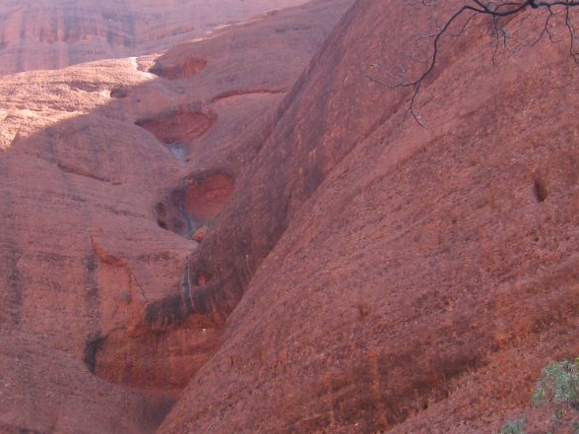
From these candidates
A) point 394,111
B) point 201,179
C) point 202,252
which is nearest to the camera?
point 394,111

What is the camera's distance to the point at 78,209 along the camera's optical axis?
111ft

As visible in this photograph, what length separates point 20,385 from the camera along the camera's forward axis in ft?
90.3

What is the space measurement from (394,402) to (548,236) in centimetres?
376

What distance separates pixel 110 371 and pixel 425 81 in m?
12.1

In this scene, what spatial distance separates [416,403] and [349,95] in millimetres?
10533

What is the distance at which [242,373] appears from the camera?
2241 centimetres

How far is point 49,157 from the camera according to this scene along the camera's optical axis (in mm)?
35730

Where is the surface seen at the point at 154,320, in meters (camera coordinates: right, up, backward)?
(-3.76, -2.87, -30.14)

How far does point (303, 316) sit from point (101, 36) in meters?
41.7

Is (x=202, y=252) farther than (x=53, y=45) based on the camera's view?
No

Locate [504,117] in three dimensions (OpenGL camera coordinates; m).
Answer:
(3.96, 1.85, -20.42)

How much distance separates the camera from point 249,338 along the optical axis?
23105 millimetres

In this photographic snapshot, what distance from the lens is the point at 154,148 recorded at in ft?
130

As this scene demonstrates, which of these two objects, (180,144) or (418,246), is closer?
(418,246)

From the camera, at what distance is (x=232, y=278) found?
28824mm

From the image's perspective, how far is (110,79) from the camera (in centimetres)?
4344

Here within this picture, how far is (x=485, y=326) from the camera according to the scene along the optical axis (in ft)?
59.1

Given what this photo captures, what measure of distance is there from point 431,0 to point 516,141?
250 inches

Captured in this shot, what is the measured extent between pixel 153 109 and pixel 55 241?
39.3ft

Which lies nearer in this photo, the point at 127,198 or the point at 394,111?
the point at 394,111

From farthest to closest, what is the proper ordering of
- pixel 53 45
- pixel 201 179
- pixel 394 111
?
pixel 53 45, pixel 201 179, pixel 394 111

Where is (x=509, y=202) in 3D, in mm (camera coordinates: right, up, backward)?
(3785, 263, -19143)
